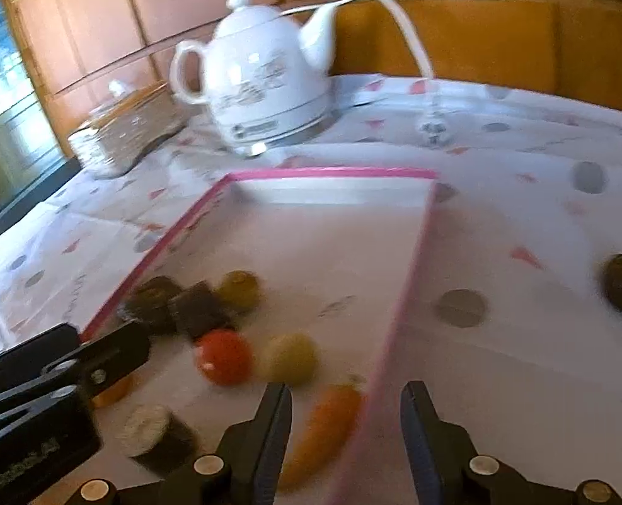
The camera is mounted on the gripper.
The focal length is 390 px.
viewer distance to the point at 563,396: 15 cm.
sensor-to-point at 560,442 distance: 13 cm.
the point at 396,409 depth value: 17 cm.
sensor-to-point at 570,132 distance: 33 cm.
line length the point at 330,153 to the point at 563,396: 29 cm.
